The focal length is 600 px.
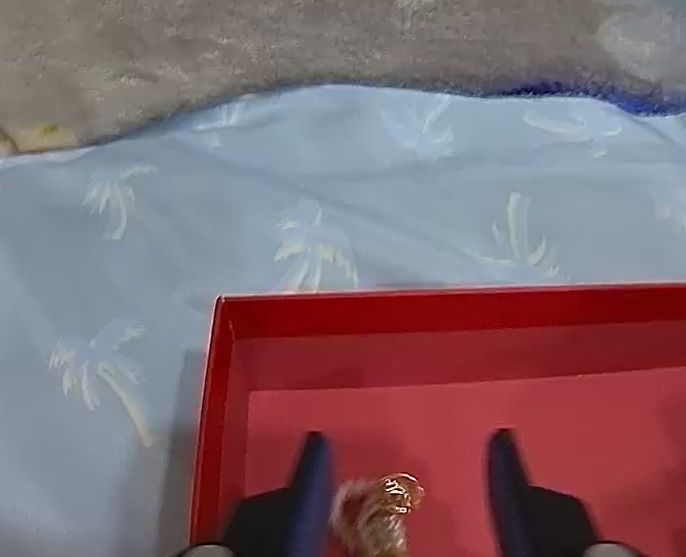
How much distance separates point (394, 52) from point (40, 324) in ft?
0.678

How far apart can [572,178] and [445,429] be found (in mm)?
131

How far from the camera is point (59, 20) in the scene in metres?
0.251

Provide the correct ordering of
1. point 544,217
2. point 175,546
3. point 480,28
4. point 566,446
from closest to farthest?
point 175,546 < point 566,446 < point 544,217 < point 480,28

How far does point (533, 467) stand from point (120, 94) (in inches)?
10.49

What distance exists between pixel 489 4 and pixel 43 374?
0.251 metres

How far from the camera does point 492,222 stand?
0.236m

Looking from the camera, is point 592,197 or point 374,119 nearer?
point 592,197

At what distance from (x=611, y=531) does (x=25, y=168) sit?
32.4 centimetres

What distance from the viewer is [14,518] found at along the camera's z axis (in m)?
0.167

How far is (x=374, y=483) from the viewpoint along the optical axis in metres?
0.182

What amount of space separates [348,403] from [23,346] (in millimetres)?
128

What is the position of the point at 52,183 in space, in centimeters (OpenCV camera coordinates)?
(-14.8, -4.8, 27.5)

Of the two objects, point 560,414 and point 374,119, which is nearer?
point 560,414

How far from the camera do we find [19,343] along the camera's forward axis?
0.684 ft

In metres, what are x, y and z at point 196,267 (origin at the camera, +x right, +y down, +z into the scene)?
(-0.058, -0.005, 0.232)

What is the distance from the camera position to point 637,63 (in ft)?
0.917

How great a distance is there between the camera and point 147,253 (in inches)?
9.34

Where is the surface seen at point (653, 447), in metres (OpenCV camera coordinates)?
(0.110, 0.061, 0.186)

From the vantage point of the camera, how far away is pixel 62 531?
166 mm

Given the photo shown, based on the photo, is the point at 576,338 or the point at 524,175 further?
the point at 524,175

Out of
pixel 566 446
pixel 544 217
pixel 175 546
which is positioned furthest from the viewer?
pixel 544 217

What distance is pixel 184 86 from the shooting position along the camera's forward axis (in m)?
0.296
